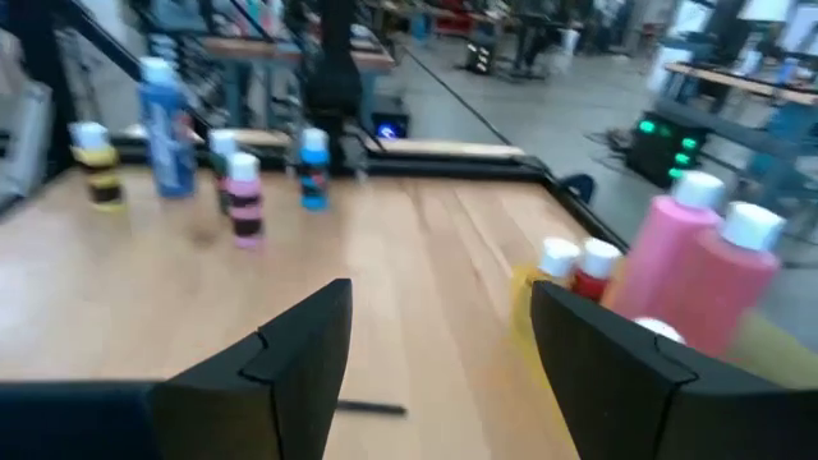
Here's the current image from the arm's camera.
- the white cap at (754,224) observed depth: 266 millimetres
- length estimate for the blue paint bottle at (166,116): 167 millimetres
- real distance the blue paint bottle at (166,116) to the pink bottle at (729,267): 564 millimetres
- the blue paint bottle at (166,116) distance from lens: 488 millimetres
